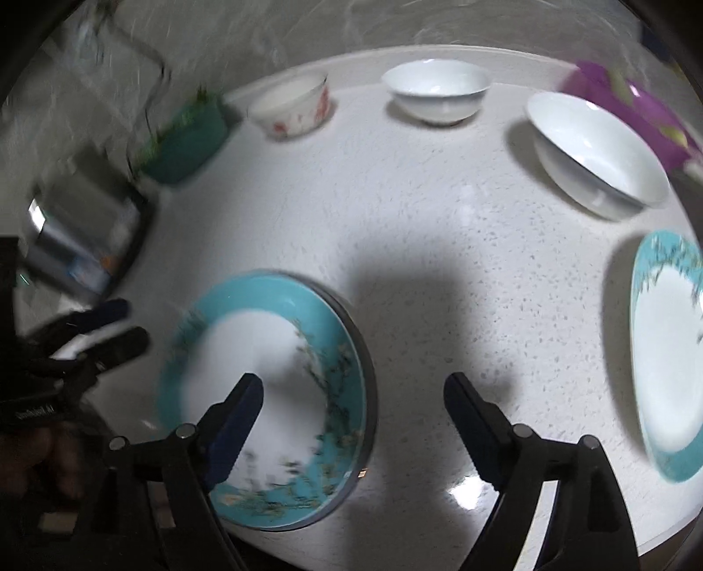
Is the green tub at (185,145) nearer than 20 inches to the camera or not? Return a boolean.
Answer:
true
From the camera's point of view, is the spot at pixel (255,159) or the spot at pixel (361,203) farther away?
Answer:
the spot at pixel (255,159)
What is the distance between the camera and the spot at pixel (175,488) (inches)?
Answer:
1.7 inches
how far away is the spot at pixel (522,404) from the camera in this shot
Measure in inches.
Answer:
5.4 inches
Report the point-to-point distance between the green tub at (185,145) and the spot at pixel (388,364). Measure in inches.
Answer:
16.8 inches
